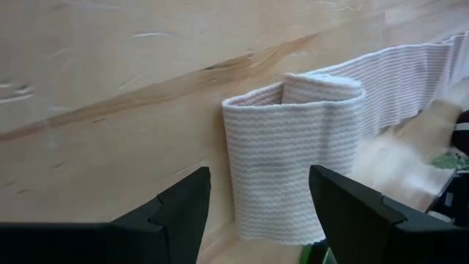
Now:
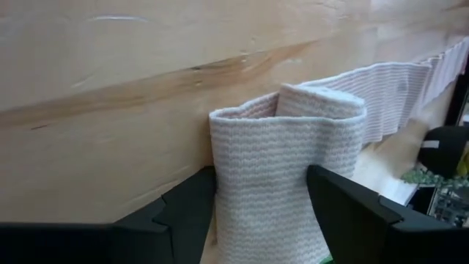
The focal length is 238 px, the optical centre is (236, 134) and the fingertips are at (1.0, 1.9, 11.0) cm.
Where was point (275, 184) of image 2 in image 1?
[283, 165]
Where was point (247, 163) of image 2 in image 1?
[255, 144]
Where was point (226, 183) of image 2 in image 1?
[238, 162]
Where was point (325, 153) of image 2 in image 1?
[329, 134]
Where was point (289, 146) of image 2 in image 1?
[296, 130]
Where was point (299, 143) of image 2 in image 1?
[305, 127]
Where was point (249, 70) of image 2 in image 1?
[257, 65]
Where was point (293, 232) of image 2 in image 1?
[302, 207]
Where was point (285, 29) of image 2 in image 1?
[288, 27]
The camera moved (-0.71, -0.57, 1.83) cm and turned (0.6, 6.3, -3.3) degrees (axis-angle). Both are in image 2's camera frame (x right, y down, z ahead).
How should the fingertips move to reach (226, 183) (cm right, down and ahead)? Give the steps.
Match in image 1: (238, 162)
Lens distortion: small
Without the rotation = (238, 162) rotated by (-0.6, -6.3, 3.3) degrees = (210, 164)
Shift in y = 164 - 183 = -19 px
Pixels from centre = 164 - 134 = 30 px
Depth = (focal length × move down - pixels from centre × move ahead) / shift = (238 × (-0.57) - 30 × 1.83) / (-19) = (-135.66 - 54.9) / (-19) = -190.56 / (-19) = 10.0 cm
Right of the camera = (x - centre x) × depth / focal length = (226 - 236) × 10.0 / 238 = -0.4 cm
Down from the camera = (y - centre y) × depth / focal length = (183 - 134) × 10.0 / 238 = 2.1 cm
From the fingertips = (right, down, depth) - fingertips = (-0.4, 2.1, 10.0) - (1.0, 1.9, 11.0) = (-1.4, 0.2, -1.0) cm
Between the fingers? yes
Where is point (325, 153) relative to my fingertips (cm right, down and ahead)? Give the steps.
Match in image 1: (329, 134)
Lens distortion: small
Without the rotation = (329, 134) rotated by (-0.6, -6.3, 3.3) degrees = (300, 141)
Shift in x = 300 - 325 = -25 px
Pixels from centre = 300 - 236 = 64 px
Depth = (focal length × move right - pixels from centre × move ahead) / shift = (238 × (-0.71) - 64 × 1.83) / (-25) = (-168.98 - 117.12) / (-25) = -286.1 / (-25) = 11.4 cm
Right of the camera = (x - centre x) × depth / focal length = (325 - 236) × 11.4 / 238 = 4.3 cm
Down from the camera = (y - centre y) × depth / focal length = (153 - 134) × 11.4 / 238 = 0.9 cm
From the fingertips = (right, down, depth) - fingertips = (4.3, 0.9, 11.4) - (1.0, 1.9, 11.0) = (3.3, -1.0, 0.4) cm
Between the fingers? maybe
